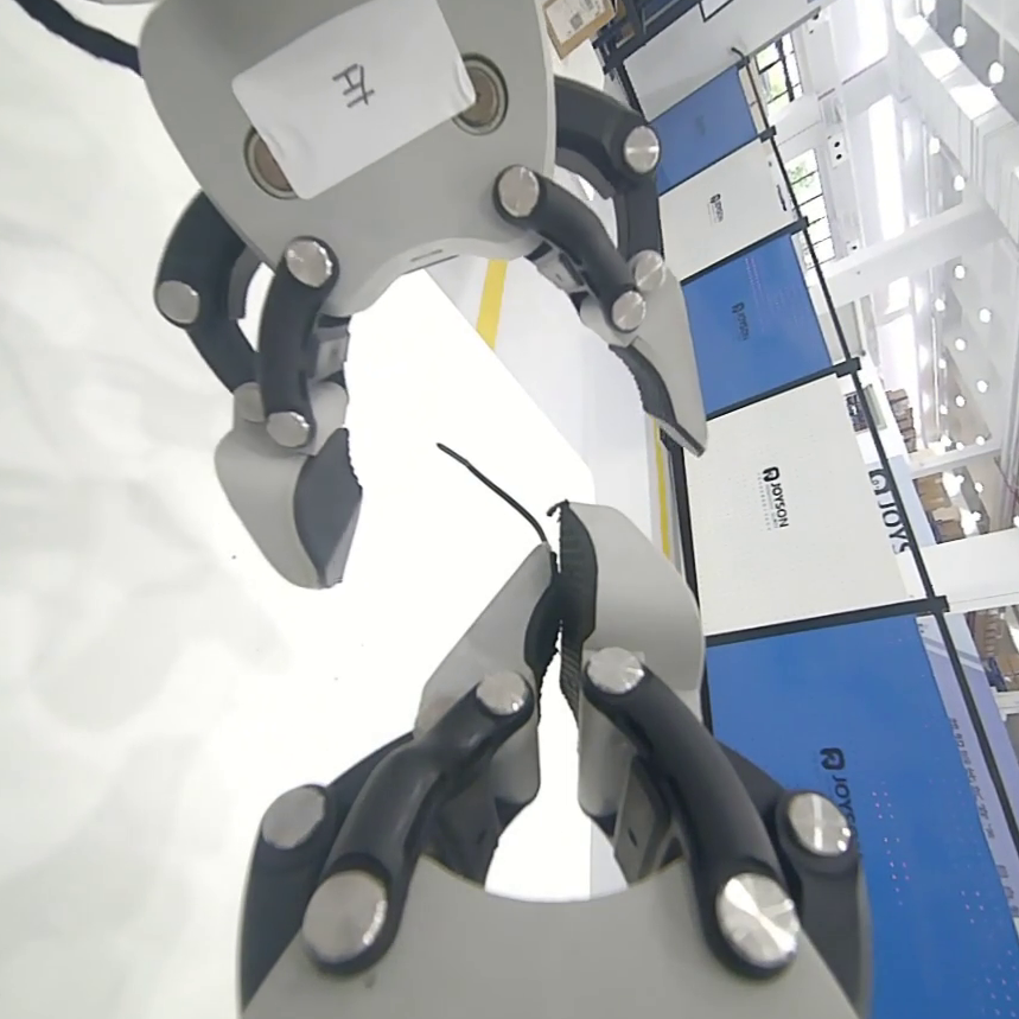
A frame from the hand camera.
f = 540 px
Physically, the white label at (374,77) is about 39 millimeters in length.
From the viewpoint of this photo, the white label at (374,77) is 96 millimeters away.
